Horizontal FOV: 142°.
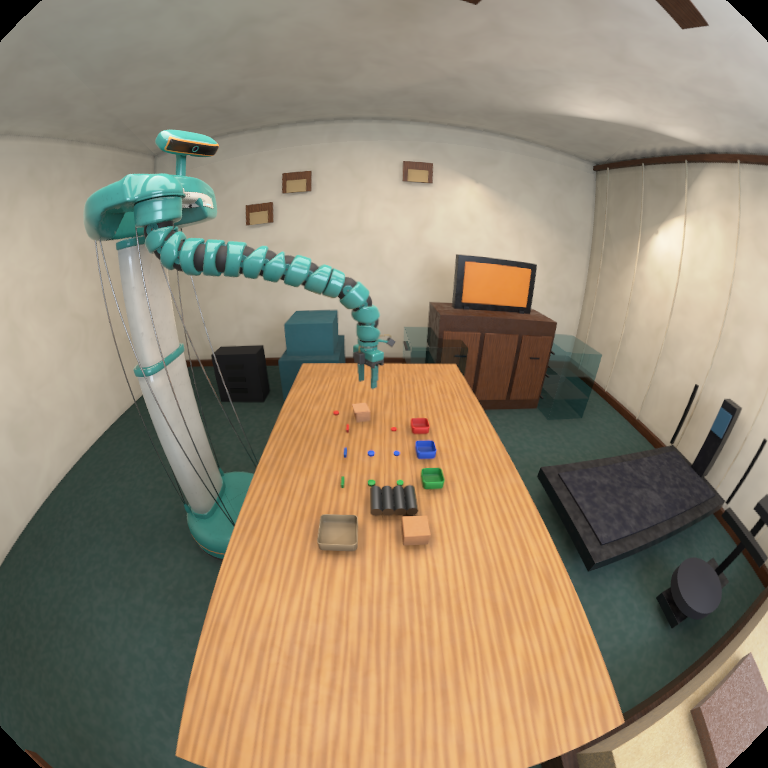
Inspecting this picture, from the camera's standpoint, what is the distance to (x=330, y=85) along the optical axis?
1.542m

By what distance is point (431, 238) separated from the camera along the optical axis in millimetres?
2919

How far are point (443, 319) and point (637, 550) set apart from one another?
2022 millimetres

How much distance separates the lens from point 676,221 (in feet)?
5.192

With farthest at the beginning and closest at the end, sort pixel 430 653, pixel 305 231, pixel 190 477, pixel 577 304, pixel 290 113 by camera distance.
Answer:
pixel 577 304 → pixel 305 231 → pixel 290 113 → pixel 190 477 → pixel 430 653

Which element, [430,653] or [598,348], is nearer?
[430,653]

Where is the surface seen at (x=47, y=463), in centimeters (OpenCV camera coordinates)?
(-261.1, 61.7, 131.5)

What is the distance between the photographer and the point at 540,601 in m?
0.490

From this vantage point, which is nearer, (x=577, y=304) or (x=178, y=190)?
(x=178, y=190)

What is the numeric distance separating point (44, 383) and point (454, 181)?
13.523 feet

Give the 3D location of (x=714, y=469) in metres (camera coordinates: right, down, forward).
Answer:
(2.593, 0.671, 1.360)

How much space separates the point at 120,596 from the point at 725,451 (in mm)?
4005

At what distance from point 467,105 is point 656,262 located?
7.303 feet

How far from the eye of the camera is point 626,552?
3.438ft

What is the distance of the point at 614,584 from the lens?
1076mm

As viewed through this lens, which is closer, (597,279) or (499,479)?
(499,479)

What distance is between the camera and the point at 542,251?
9.768 ft

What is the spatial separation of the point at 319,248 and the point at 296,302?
633 millimetres

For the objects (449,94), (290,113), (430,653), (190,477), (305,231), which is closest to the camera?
(430,653)

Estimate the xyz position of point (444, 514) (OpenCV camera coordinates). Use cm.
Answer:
(15.5, 33.4, 73.6)

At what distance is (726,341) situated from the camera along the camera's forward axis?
128.9cm

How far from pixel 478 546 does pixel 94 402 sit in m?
3.158

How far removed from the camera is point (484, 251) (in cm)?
298.7
